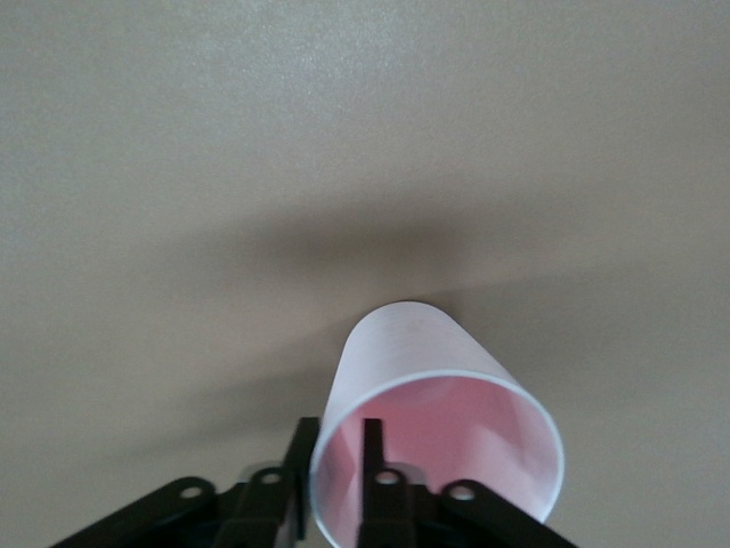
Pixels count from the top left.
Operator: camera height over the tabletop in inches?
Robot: The camera is at 7.3 inches.
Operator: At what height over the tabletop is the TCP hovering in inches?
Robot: I'd estimate 1.8 inches.
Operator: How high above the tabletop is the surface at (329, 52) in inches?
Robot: Its height is 0.0 inches.
